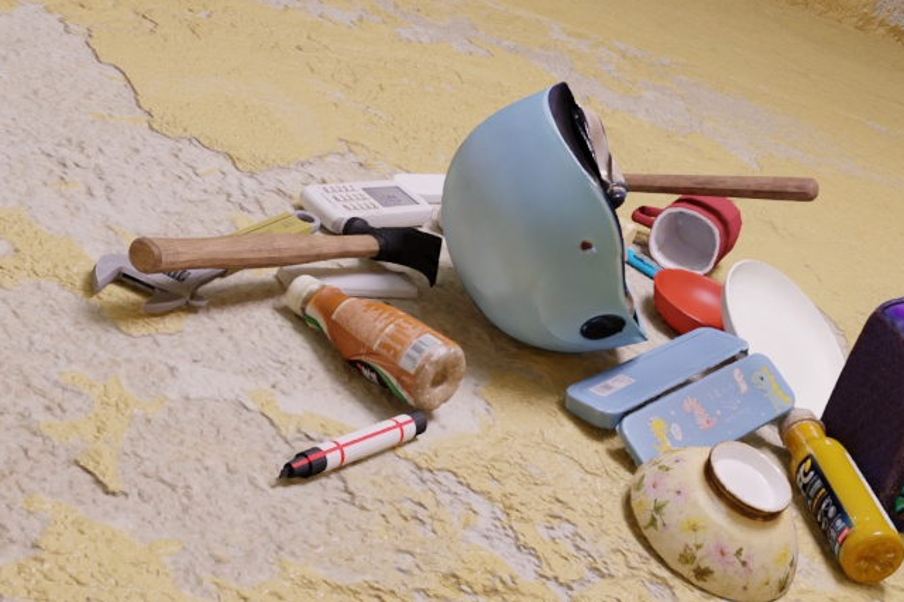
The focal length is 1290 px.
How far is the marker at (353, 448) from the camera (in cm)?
92.1
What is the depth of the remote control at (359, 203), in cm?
127.4
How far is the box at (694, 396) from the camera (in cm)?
114.0
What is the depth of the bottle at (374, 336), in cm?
103.0
